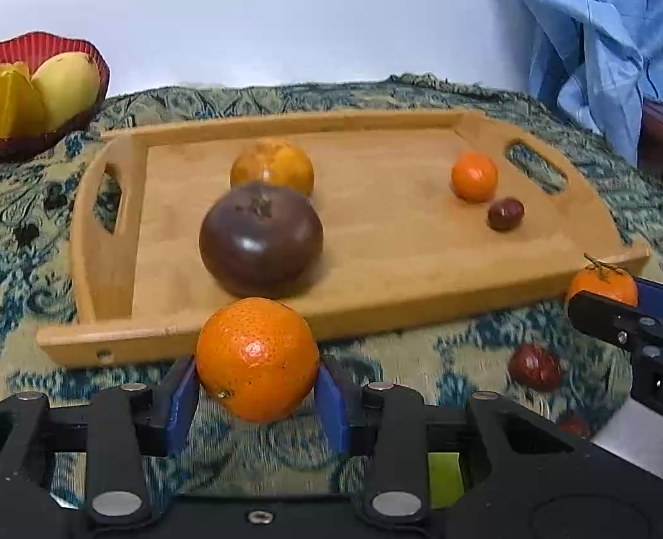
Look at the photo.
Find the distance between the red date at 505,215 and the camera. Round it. Roughly 0.31 meters.
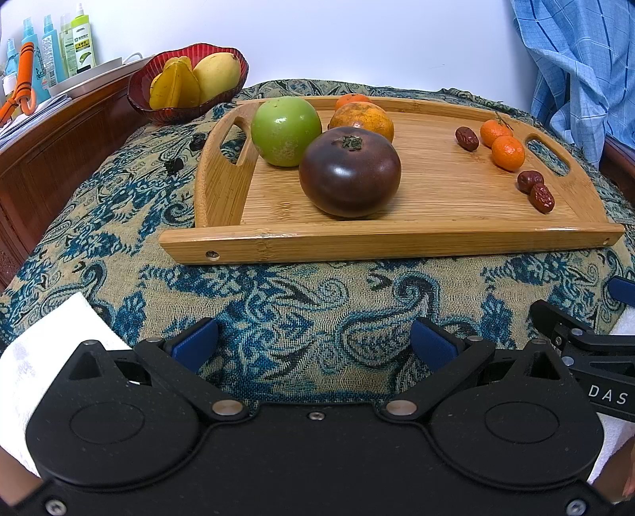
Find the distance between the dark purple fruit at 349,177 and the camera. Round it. Roughly 0.16 meters.
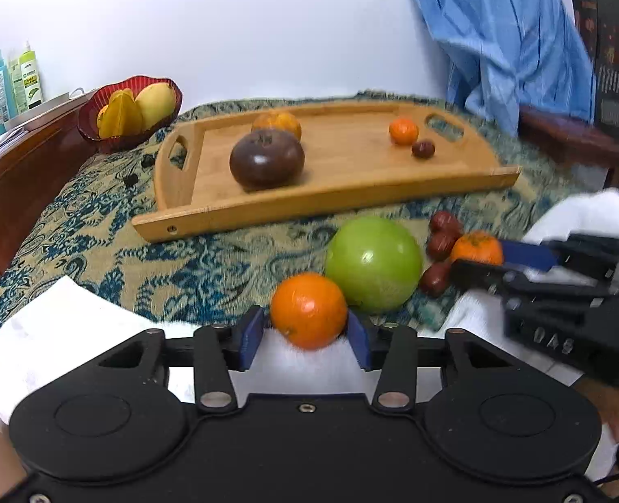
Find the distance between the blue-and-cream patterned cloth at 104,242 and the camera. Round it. Roughly 0.23 meters.
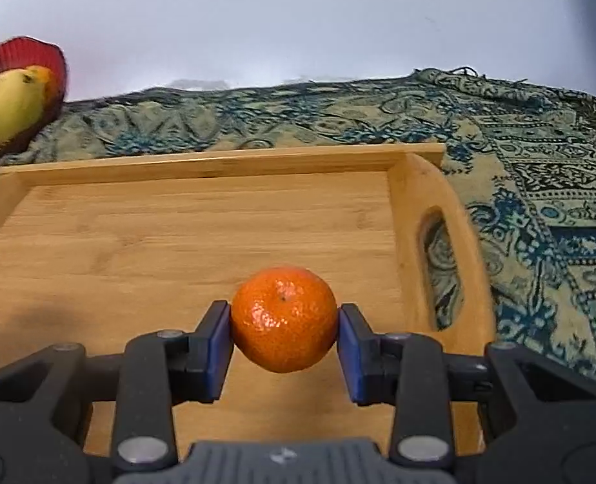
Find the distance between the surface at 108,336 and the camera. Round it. Roughly 0.24 meters.
